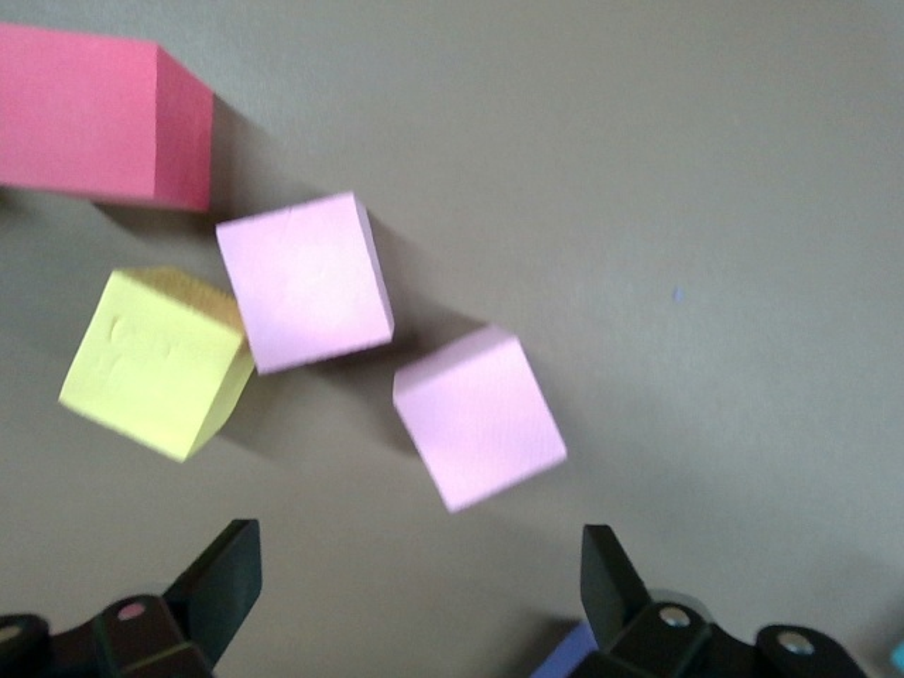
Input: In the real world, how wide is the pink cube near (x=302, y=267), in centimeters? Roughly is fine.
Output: Measured across, the pink cube near (x=302, y=267) comes to 6 cm.
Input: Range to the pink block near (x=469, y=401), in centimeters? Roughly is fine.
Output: In this image, the depth of the pink block near (x=469, y=401) is roughly 24 cm.
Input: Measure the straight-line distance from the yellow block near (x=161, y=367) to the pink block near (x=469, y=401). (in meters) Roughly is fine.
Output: The pink block near (x=469, y=401) lies at a distance from the yellow block near (x=161, y=367) of about 0.13 m.
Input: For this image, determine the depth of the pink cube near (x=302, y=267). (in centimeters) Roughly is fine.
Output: The depth of the pink cube near (x=302, y=267) is 23 cm.
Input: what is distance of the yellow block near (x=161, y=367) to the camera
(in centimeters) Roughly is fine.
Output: From the viewpoint of this photo, the yellow block near (x=161, y=367) is 23 cm away.
